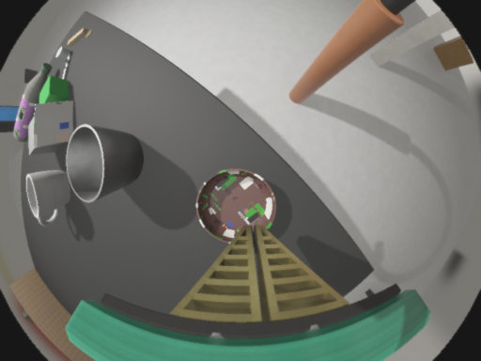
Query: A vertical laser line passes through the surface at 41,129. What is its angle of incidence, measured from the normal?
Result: 67 deg
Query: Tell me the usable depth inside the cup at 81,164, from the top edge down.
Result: 65 mm
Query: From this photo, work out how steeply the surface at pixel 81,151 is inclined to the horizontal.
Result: 87 deg
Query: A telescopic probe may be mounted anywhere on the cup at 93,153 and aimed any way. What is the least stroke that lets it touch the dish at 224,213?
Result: 77 mm
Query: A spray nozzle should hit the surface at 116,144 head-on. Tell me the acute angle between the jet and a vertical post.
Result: 87 deg
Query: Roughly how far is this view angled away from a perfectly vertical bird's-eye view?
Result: 10 deg
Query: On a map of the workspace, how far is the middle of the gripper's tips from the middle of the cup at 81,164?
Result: 163 mm
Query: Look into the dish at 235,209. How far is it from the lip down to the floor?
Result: 20 mm
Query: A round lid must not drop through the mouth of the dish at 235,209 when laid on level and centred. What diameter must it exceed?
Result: 72 mm
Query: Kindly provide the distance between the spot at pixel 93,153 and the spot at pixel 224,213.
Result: 175 mm
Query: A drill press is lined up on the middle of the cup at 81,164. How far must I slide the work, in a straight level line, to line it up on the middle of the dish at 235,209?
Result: 149 mm
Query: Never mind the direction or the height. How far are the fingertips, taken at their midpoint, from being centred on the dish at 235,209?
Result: 15 mm
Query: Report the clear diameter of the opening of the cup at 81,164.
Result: 69 mm
